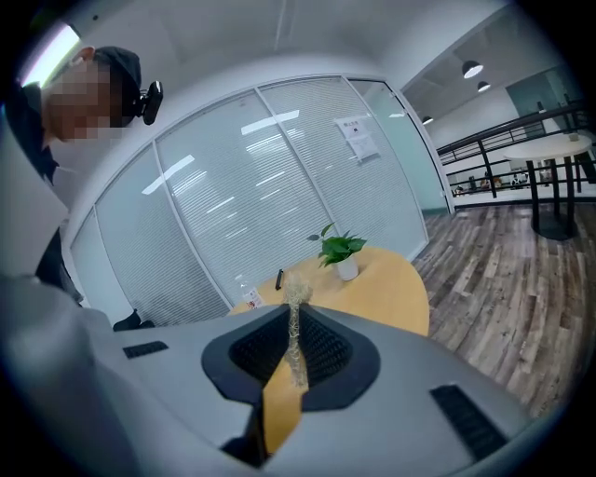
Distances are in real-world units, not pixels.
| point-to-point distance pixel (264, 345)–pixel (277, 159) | 123.7 cm |
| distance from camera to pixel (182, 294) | 97.2 cm |
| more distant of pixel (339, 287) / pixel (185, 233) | pixel (185, 233) |
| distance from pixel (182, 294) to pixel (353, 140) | 216.0 cm |
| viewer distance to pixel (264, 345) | 6.8 cm |
